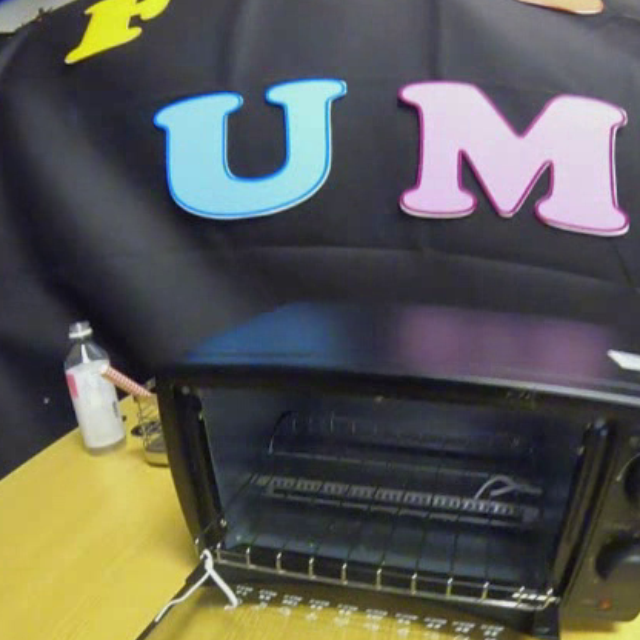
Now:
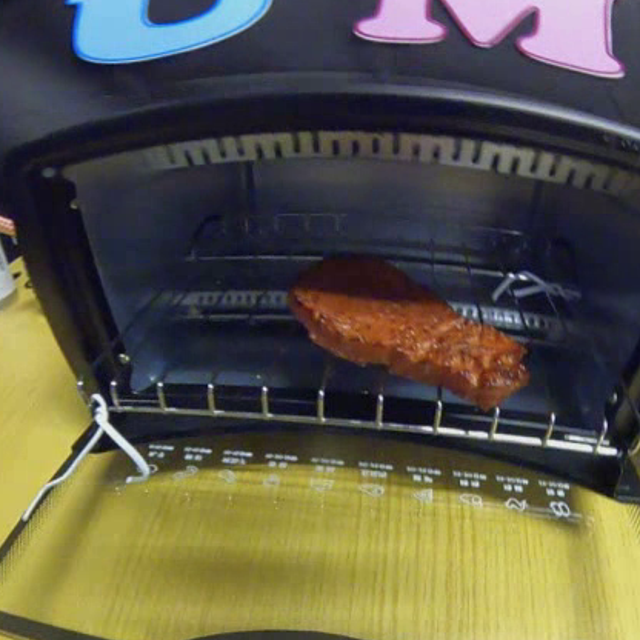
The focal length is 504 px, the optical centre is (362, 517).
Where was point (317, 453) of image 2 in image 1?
[342, 601]
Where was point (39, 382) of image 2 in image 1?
[150, 522]
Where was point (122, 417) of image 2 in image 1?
[221, 567]
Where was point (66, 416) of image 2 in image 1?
[175, 553]
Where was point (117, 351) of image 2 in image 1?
[220, 518]
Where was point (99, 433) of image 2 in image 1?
[206, 574]
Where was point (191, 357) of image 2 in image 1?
[268, 525]
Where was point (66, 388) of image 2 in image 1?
[177, 534]
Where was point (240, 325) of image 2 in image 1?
[303, 505]
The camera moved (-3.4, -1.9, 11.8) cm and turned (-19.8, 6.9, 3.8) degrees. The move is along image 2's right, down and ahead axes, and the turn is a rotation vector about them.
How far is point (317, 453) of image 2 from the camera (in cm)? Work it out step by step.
Match in image 1: (342, 601)
Lens distortion: too large to triangulate
Depth by eye ~ 24.8 cm
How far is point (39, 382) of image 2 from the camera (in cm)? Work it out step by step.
Match in image 1: (150, 522)
Lens distortion: too large to triangulate
Depth by eye ~ 29.6 cm
